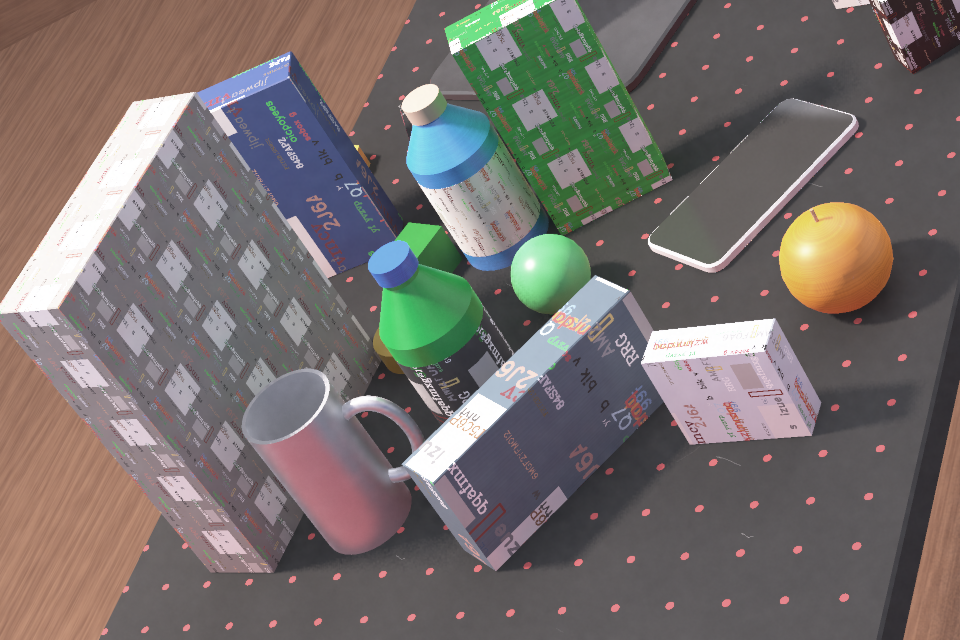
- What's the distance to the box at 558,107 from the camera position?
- Somewhere near 5.2 ft.
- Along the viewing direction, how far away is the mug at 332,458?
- Depth: 4.7 ft.
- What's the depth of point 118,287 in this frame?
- Maybe 4.6 ft.
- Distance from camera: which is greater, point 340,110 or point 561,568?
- Point 340,110, I'd say.
